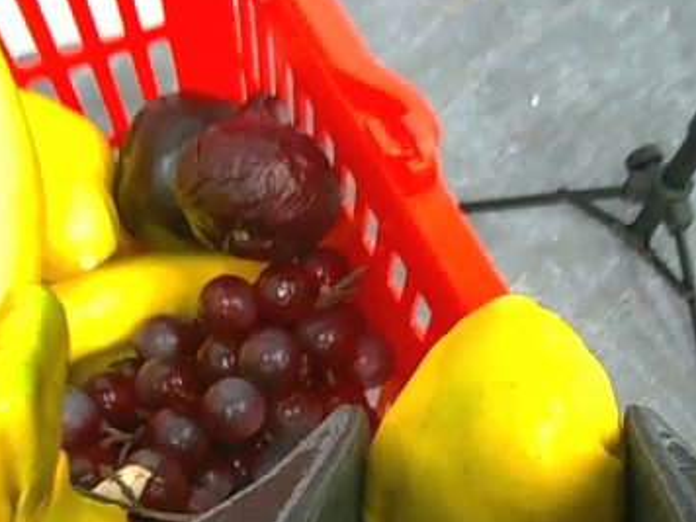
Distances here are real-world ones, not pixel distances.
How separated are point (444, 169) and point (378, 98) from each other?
10.87 inches

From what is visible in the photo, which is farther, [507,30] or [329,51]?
[507,30]

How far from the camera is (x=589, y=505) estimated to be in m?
0.114

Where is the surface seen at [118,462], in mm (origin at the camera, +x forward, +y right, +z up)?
(278, -70, -63)

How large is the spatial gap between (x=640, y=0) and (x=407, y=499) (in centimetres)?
54.6

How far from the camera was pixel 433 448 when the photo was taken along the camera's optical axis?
4.70 inches

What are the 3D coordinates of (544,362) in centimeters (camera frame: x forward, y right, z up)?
(12.0, 2.9, -1.5)

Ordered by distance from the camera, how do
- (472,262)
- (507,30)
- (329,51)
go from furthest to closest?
(507,30)
(329,51)
(472,262)

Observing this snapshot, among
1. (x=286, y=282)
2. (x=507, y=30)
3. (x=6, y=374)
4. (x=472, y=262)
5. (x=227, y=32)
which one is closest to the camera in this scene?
(x=6, y=374)

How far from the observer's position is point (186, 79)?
1.229 feet

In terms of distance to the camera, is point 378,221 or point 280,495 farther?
point 378,221

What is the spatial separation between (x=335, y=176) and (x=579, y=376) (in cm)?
17.2

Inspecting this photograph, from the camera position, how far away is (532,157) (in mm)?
524

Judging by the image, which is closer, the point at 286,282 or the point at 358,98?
the point at 358,98

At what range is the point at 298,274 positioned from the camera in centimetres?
29.0

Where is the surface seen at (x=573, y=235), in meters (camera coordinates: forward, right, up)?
(0.500, 0.137, 0.016)

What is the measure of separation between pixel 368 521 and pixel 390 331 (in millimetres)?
166

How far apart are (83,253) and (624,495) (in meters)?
0.226

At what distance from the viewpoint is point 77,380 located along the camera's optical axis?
0.310m

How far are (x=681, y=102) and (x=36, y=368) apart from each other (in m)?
0.490

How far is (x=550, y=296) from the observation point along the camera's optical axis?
48.2 centimetres

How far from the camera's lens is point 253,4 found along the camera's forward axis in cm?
30.6

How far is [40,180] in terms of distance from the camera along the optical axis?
275 mm
